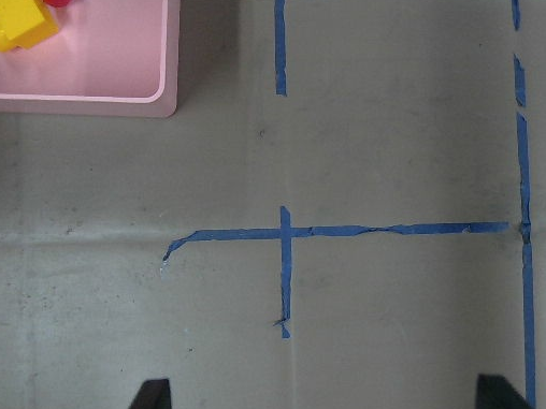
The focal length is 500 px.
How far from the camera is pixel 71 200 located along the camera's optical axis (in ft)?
1.578

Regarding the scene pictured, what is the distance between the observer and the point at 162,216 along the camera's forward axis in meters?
0.482

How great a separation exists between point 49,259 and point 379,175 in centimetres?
32.6

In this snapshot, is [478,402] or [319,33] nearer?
[478,402]

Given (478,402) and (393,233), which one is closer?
(478,402)

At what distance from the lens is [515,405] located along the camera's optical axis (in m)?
0.123

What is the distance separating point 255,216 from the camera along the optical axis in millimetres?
483

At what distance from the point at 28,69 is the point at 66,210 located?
0.464 ft

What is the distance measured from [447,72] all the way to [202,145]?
0.251 metres

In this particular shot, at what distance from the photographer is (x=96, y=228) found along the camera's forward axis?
48.1cm

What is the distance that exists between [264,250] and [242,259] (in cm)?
2.3

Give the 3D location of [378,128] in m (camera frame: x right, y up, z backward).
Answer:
(0.104, 0.075, -0.487)

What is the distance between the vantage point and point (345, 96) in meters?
0.488

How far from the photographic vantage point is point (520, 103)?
0.490 meters

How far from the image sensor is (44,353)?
1.563 feet

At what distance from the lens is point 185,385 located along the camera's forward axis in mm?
477

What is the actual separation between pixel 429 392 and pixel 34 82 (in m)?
0.484

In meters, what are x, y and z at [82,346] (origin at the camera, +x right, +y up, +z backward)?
(-0.181, -0.135, -0.477)

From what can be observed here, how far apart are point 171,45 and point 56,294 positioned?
25.6 centimetres

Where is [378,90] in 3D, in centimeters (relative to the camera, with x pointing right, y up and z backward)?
(10.4, 11.2, -48.8)

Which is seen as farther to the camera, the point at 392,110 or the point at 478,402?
the point at 392,110
